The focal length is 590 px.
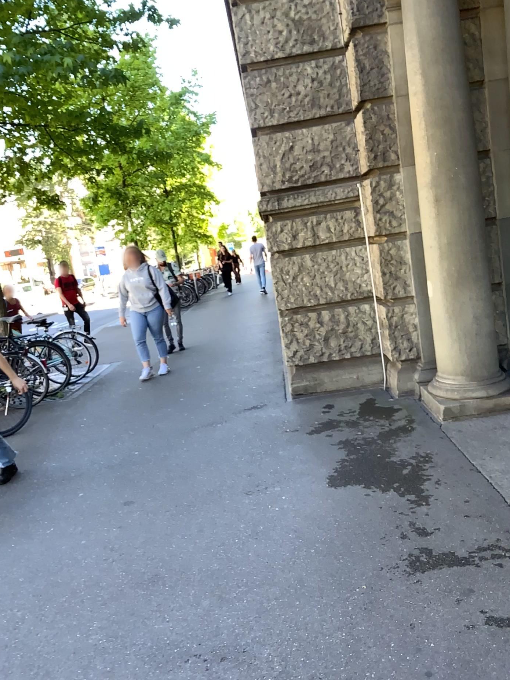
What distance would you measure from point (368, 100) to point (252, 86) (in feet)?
3.14

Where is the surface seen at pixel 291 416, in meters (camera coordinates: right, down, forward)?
(0.29, 0.61, 4.68)

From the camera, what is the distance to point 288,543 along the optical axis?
2.78m

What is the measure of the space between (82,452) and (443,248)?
3.06 metres

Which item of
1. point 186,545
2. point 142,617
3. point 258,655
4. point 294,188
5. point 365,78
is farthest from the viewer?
point 294,188

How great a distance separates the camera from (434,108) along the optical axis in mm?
3805

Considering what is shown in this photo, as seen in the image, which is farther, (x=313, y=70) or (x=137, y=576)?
(x=313, y=70)

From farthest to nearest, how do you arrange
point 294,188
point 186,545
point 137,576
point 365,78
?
1. point 294,188
2. point 365,78
3. point 186,545
4. point 137,576

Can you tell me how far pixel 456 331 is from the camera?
408 centimetres

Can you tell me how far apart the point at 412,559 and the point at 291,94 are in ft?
12.3

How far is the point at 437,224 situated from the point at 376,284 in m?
0.91

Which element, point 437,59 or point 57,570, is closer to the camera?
point 57,570

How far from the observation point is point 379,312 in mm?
4808

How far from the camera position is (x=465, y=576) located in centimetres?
230

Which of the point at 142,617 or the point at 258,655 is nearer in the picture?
the point at 258,655

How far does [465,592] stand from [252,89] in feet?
13.2

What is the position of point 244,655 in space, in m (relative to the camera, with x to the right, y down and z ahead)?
(-0.04, 1.12, 2.09)

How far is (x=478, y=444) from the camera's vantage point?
11.6 ft

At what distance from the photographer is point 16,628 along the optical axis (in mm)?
2473

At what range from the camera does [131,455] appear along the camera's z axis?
435 cm

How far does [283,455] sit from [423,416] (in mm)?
1075

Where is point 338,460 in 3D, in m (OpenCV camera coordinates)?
(0.52, 0.75, 3.66)

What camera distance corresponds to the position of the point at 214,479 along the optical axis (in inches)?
145
